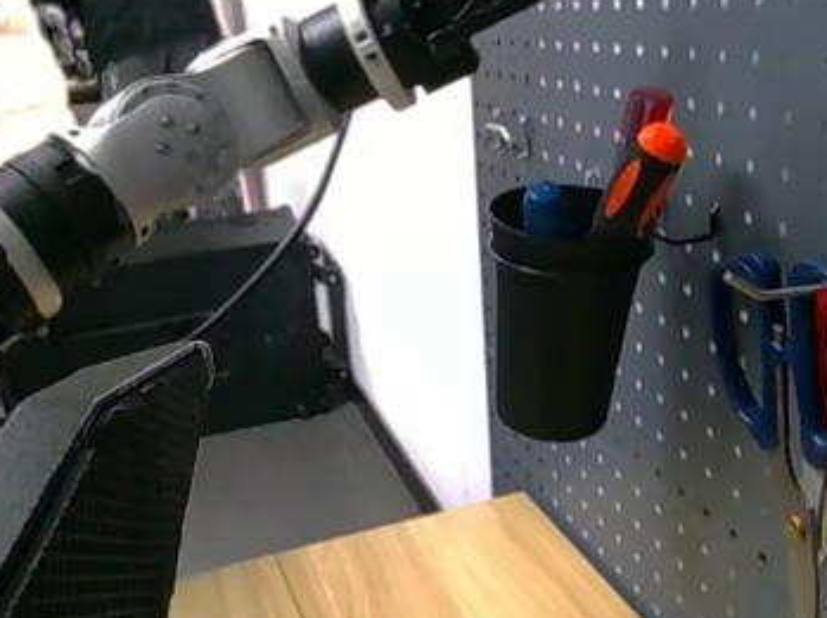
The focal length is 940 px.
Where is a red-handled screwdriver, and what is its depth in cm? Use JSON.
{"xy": [633, 202], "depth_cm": 40.8}
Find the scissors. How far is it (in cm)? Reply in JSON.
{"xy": [792, 351], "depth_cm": 33.2}
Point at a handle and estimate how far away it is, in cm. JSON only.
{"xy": [759, 268], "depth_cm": 36.6}
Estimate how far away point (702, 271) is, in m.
0.467
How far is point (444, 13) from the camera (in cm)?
41.7
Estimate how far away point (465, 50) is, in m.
0.430
